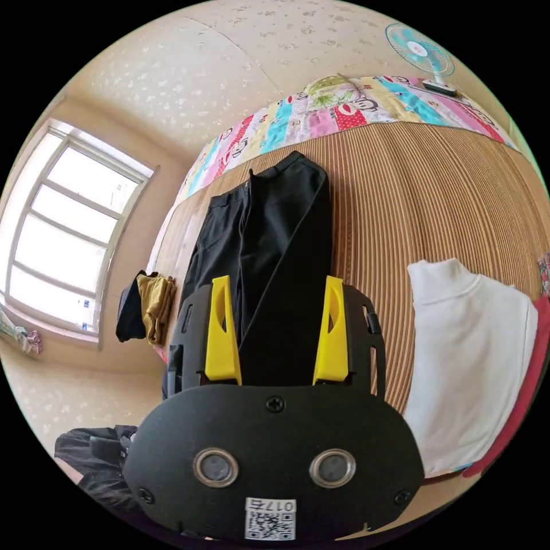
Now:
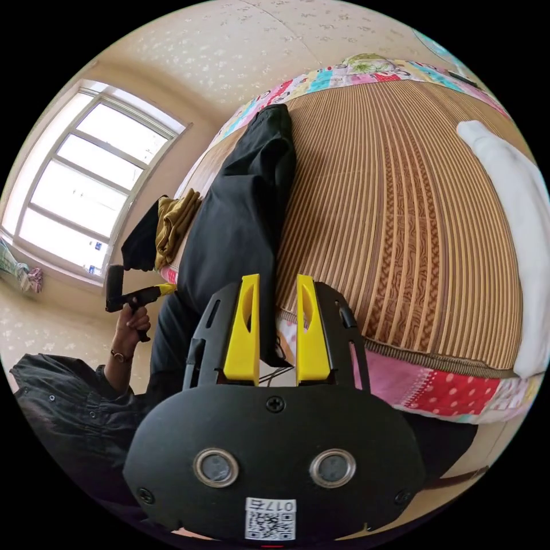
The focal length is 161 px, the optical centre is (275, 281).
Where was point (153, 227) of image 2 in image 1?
[138, 306]
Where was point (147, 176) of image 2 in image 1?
[123, 227]
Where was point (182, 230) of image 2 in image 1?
[165, 320]
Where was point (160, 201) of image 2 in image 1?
[138, 280]
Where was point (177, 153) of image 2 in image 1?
[148, 200]
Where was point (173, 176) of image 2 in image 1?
[148, 225]
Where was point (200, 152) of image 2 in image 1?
[171, 197]
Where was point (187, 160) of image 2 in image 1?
[159, 206]
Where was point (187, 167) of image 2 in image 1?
[160, 213]
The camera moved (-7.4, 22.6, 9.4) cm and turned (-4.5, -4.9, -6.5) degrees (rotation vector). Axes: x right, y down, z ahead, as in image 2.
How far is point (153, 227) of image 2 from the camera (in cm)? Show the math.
In image 1: (138, 306)
Lens distortion: too large to triangulate
Estimated depth: about 54.8 cm
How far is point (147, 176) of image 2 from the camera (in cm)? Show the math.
In image 1: (123, 227)
Lens distortion: too large to triangulate
Estimated depth: about 98.0 cm
